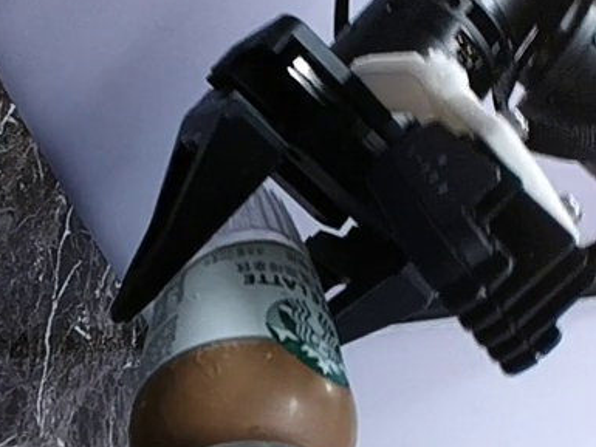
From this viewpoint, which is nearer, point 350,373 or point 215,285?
point 215,285

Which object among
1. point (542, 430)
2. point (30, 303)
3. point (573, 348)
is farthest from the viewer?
point (573, 348)

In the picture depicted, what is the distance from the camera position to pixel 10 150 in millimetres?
512

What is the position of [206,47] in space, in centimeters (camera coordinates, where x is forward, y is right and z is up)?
(55.0, -9.6, 19.3)

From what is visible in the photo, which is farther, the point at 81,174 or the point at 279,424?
the point at 81,174

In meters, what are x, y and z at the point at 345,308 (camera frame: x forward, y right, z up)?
(0.162, 0.015, -0.026)

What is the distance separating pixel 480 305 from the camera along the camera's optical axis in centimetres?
8.0

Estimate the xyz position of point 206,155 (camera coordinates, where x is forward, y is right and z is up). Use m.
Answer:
(0.136, -0.024, 0.018)

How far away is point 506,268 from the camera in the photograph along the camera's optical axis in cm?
7.7

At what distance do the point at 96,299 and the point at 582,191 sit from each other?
70.5cm

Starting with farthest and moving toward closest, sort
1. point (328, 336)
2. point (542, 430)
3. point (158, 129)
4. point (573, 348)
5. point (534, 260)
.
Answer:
point (573, 348)
point (542, 430)
point (158, 129)
point (328, 336)
point (534, 260)

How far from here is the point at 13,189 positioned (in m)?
0.512

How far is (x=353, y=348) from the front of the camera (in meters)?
0.869

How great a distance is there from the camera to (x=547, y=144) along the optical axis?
18.7 centimetres

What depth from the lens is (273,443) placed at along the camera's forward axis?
0.294 ft

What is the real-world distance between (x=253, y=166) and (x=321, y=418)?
0.069m

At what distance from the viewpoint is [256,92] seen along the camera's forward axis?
0.464 ft

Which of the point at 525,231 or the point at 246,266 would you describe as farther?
the point at 246,266

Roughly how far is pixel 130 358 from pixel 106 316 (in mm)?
92

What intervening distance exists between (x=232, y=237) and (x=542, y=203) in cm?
8.2

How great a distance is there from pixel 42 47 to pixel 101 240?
0.319 metres

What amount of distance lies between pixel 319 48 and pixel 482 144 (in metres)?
0.065

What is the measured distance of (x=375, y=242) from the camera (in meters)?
0.162
